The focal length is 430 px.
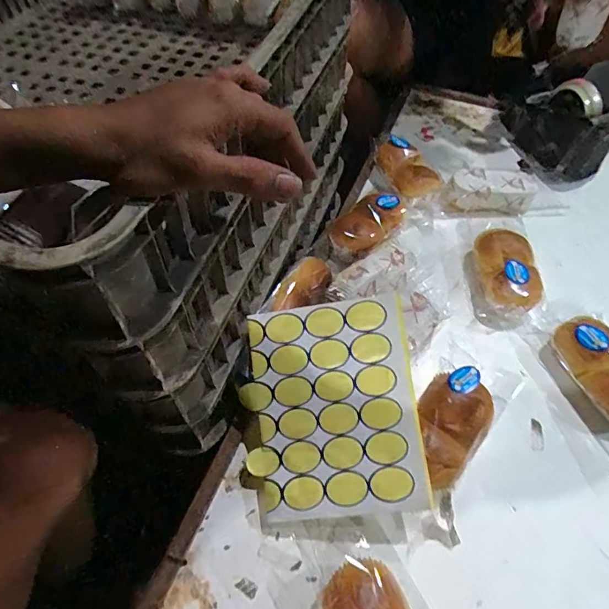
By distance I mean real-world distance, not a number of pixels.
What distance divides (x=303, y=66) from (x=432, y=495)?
1.483 ft

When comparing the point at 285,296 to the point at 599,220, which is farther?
the point at 599,220

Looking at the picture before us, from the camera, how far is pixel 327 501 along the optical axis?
427mm

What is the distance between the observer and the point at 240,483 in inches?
18.46

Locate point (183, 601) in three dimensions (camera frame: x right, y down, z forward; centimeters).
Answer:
(-11.6, 28.4, 41.1)

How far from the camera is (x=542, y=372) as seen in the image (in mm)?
535

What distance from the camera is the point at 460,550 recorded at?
0.430 m

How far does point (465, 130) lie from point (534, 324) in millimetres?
447

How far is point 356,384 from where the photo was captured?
457 mm

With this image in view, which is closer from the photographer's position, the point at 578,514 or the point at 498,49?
the point at 578,514

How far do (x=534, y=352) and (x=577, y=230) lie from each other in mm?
250

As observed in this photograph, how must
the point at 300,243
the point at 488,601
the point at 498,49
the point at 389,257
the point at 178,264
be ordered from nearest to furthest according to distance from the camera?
the point at 178,264 → the point at 488,601 → the point at 389,257 → the point at 300,243 → the point at 498,49

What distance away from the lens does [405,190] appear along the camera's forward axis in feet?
2.267

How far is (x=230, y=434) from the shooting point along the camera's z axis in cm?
49.3

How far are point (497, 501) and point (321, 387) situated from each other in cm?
22.2

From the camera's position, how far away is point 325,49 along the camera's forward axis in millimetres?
507

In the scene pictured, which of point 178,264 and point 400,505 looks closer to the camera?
point 178,264

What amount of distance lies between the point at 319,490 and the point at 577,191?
2.140 feet

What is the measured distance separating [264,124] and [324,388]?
0.282 meters

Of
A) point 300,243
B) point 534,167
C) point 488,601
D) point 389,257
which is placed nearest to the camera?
point 488,601

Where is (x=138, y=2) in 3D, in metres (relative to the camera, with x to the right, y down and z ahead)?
(-0.203, -0.368, 0.533)

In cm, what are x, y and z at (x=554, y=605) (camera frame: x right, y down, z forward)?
(23.6, 28.4, 40.5)

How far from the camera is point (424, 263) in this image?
609mm
